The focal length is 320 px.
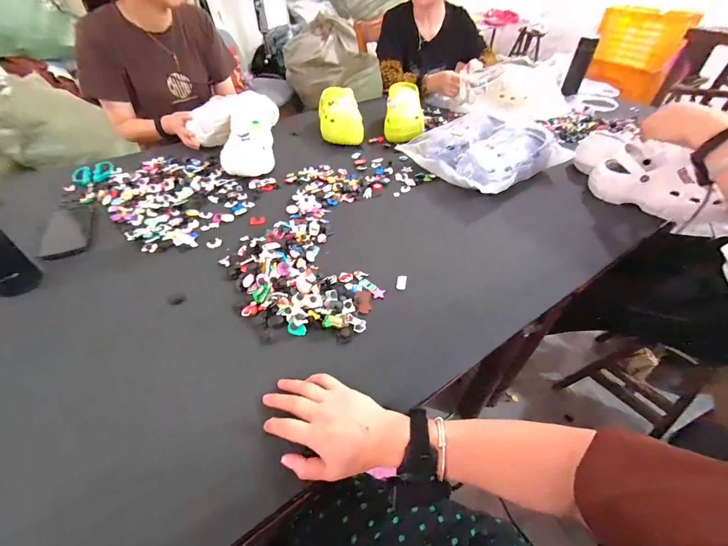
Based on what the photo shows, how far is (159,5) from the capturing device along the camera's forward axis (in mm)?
882

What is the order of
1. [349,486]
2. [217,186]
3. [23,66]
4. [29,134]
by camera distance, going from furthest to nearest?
[23,66] > [29,134] > [217,186] > [349,486]

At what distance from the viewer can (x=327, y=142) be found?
3.155 feet

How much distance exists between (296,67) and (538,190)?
6.027 ft

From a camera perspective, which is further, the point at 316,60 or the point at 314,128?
the point at 316,60

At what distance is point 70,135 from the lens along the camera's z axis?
1593mm

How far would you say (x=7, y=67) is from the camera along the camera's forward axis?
1.676 meters

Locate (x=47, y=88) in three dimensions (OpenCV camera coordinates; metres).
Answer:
(-1.491, -0.867, 1.518)

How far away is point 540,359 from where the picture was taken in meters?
1.503

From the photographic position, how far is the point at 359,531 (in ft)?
1.485

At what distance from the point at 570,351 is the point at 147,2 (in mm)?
1912

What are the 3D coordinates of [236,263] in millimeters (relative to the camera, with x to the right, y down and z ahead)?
(-233, -17, 589)

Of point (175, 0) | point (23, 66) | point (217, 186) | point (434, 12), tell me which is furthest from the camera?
point (23, 66)

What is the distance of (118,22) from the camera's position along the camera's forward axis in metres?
0.870

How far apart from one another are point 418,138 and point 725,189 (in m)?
0.602

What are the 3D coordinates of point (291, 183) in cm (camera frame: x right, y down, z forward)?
(-17.6, -21.6, 78.4)

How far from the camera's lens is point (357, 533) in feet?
1.481

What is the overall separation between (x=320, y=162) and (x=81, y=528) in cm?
89.0

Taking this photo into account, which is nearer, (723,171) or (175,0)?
(723,171)

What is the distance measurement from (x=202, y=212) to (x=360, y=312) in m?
0.438

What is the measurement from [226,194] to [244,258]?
237mm

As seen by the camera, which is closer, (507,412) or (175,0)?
(175,0)

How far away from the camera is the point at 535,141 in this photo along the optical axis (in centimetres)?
74.6
